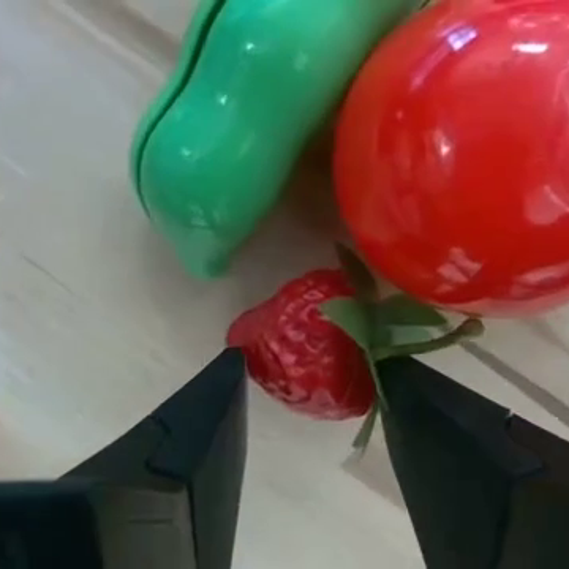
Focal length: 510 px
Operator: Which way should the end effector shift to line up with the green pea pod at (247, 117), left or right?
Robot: Left
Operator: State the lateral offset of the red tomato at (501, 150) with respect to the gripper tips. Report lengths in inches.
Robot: Right by 0.9 in
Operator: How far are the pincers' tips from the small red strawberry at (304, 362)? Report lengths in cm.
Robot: 0.7 cm
